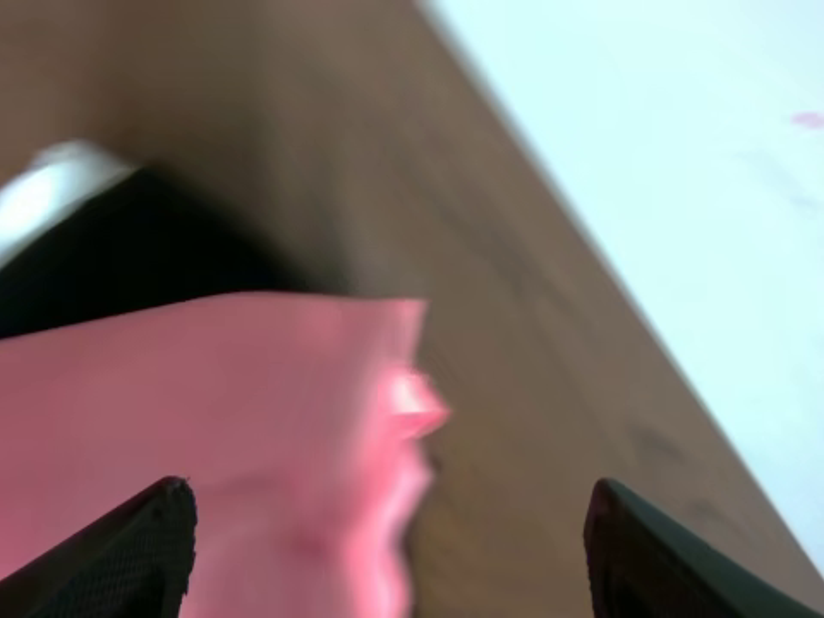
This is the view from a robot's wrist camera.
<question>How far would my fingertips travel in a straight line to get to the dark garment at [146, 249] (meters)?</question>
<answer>0.169</answer>
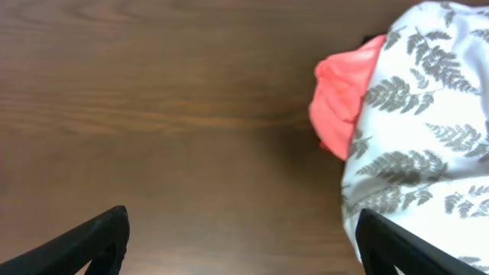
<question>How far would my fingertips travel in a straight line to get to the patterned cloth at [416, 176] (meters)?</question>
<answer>0.263</answer>
